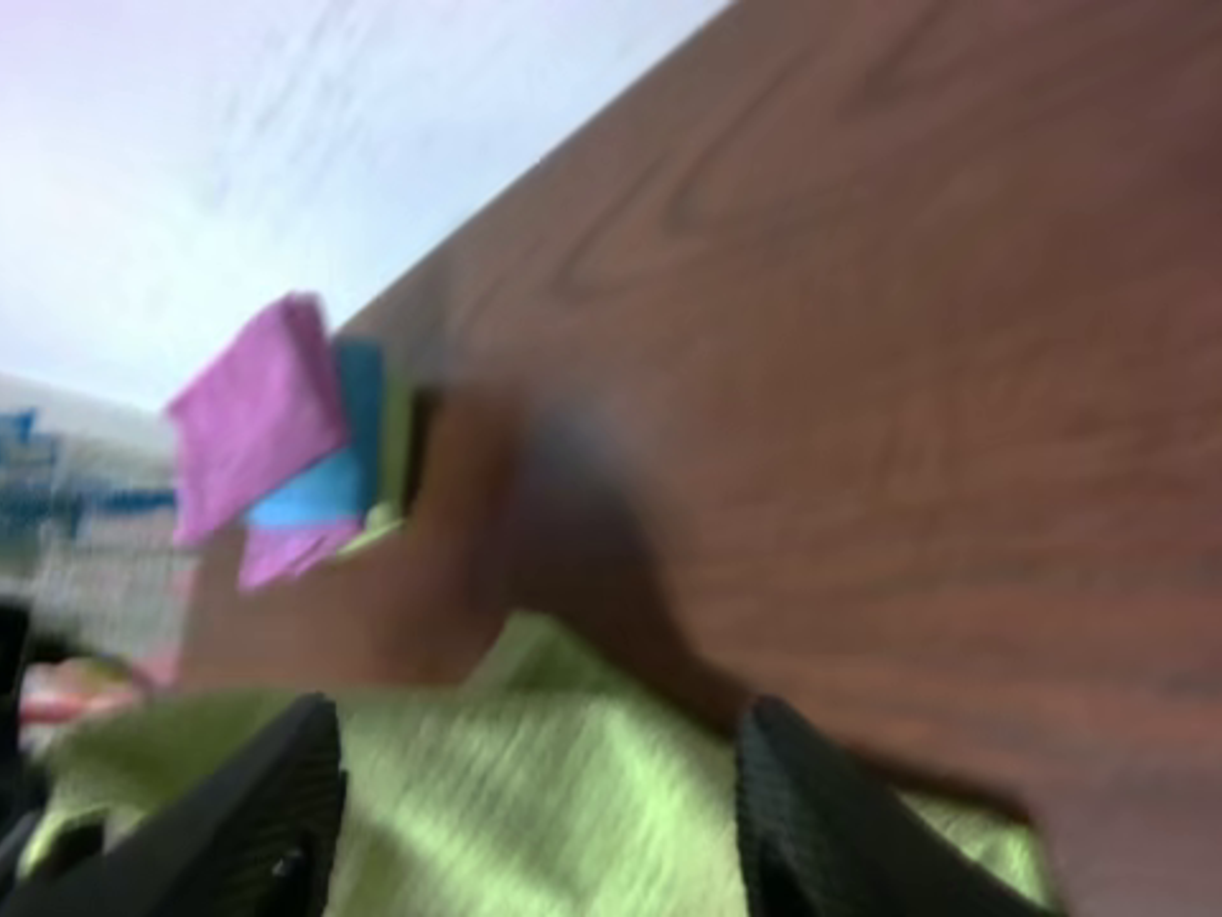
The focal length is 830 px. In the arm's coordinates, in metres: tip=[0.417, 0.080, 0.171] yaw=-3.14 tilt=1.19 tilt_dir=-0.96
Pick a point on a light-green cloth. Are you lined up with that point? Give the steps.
Light-green cloth: at (535, 785)
Going straight down, the gripper lands at: (1170, 798)
Error right in the image: about -0.177 m
Error up in the image: about 0.008 m
Image right, in the arm's axes = (cos(yaw), sin(yaw)) = (cos(-3.14), sin(-3.14)) = (-1.000, -0.002)
Image up, in the arm's axes = (-sin(yaw), cos(yaw)) = (0.002, -1.000)
Move = error right * image right + error up * image up = -0.177 * (-1.000, -0.002) + 0.008 * (0.002, -1.000) = (0.177, -0.008) m
Goal = tip + move = (0.417, 0.080) + (0.177, -0.008) = (0.594, 0.072) m
Distance to move = sqrt(0.177^2 + (-0.008)^2) = 0.177 m
Lined up (within 0.02 m)? 0.177 >= 0.02, so no
